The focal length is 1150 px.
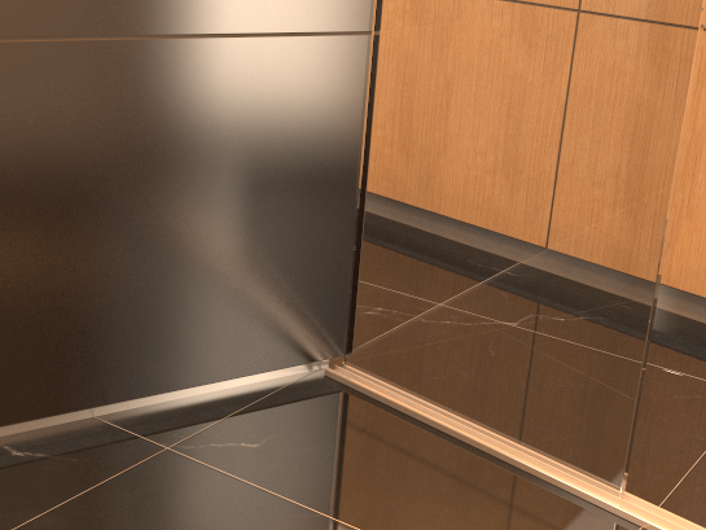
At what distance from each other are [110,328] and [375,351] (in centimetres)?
73

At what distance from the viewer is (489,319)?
2.77 m

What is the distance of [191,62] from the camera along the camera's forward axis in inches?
103

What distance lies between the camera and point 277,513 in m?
2.45

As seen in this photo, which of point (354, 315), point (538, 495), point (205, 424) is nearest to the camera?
point (538, 495)

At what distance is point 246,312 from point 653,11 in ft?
4.03

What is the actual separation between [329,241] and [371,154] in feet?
0.83

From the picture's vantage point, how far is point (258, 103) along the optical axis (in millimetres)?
2742

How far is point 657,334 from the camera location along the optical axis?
3651 mm

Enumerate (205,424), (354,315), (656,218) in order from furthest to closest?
(354,315) > (205,424) > (656,218)

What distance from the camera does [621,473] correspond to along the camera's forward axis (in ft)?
8.51

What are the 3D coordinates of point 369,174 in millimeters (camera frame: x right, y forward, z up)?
(43, 2959, 234)

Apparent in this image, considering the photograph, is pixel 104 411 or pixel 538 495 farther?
pixel 104 411

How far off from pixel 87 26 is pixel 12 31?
165 mm

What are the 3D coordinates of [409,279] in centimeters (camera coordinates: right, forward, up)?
(14, 293, -4)

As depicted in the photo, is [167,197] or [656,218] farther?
[167,197]

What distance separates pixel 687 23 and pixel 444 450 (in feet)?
3.75

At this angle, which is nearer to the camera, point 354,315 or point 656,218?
point 656,218

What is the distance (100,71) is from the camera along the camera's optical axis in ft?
8.14

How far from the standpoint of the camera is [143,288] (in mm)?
2712

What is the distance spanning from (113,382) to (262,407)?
0.40m

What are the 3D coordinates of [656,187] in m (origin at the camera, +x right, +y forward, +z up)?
(0.63, 2.40, 0.16)

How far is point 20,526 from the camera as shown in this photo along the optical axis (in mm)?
2323
